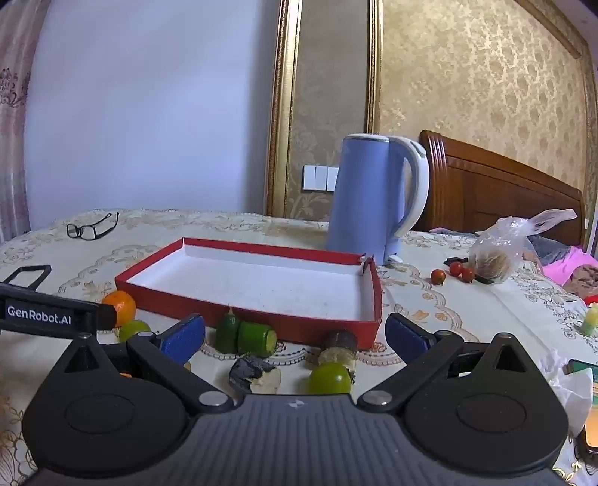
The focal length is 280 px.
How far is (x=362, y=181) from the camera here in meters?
0.463

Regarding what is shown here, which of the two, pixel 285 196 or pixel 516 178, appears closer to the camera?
pixel 285 196

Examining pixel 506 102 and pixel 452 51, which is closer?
pixel 452 51

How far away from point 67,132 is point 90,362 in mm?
1376

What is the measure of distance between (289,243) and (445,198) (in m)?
0.817

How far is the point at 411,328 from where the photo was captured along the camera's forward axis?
0.108m

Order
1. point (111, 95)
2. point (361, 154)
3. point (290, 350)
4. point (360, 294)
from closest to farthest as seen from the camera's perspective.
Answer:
point (290, 350), point (360, 294), point (361, 154), point (111, 95)

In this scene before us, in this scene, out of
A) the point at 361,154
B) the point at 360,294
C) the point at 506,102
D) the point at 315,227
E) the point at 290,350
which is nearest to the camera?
the point at 290,350

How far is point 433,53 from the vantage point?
3.084ft

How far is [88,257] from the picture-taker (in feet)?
1.389

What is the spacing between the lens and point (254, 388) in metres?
0.183

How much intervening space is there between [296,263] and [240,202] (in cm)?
71.1

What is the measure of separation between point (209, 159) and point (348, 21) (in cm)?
80.0

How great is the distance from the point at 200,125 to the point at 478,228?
128.8cm

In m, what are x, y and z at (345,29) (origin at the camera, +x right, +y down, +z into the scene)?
(0.196, -0.858, 0.835)

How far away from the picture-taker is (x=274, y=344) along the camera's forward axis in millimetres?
256

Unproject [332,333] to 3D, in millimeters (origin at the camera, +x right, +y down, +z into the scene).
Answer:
(34, 78, 250)

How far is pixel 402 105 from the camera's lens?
101.0 centimetres

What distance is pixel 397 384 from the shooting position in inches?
2.38

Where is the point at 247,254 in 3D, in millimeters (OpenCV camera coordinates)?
(-78, 9, 454)

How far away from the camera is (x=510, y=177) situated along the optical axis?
1.115 metres

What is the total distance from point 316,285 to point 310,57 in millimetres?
898

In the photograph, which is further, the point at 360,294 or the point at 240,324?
the point at 360,294
